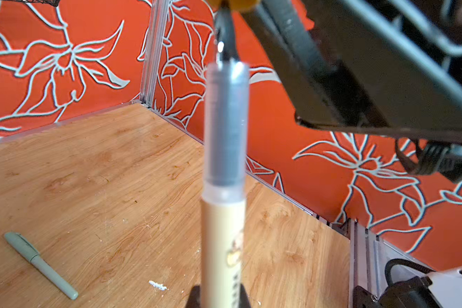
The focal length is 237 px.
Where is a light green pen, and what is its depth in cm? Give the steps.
Position in the image: (41, 266)
Endpoints: (7, 232), (77, 297)
Apparent span = √((77 − 7)² + (297 − 232)²) = 96 px
Actual span ≈ 13.8 cm
Distance = focal length × actual span / apparent span = 237 × 13.8 / 96 = 34.1 cm
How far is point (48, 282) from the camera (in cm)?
32.0
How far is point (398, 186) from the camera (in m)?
0.57
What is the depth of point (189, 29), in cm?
67.8
